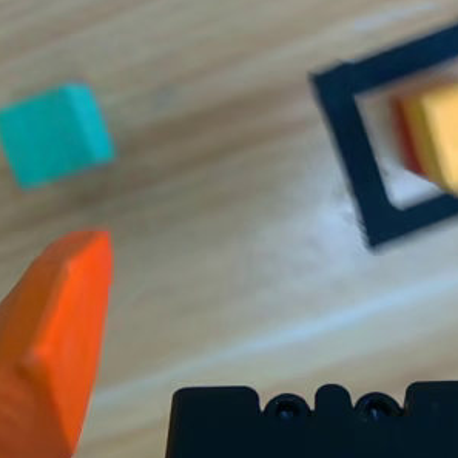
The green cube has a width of 0.05 m.
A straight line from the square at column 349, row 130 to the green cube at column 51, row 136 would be 0.15 m long.
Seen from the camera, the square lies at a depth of 0.32 m.
